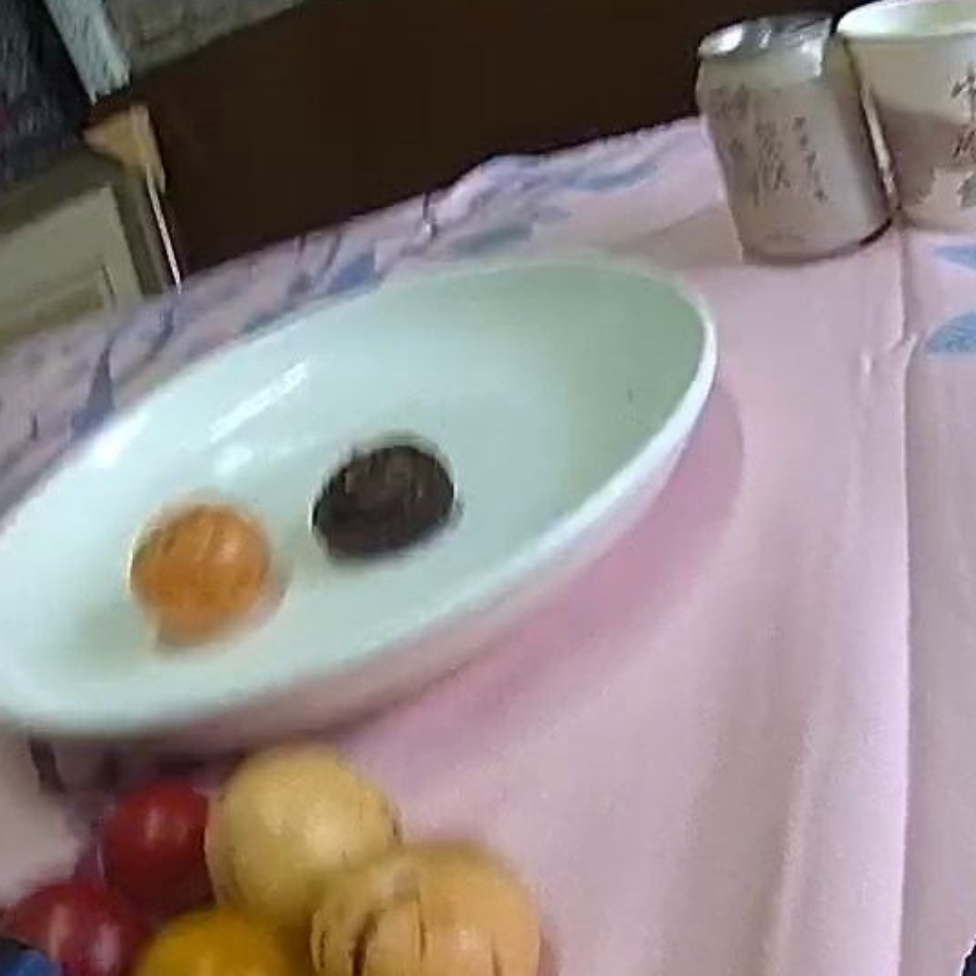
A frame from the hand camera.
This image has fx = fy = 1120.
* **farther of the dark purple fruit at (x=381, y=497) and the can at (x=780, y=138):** the can
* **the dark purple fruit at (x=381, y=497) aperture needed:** 43mm
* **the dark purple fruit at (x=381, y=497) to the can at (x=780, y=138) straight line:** 214mm
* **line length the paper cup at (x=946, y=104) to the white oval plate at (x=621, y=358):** 159mm
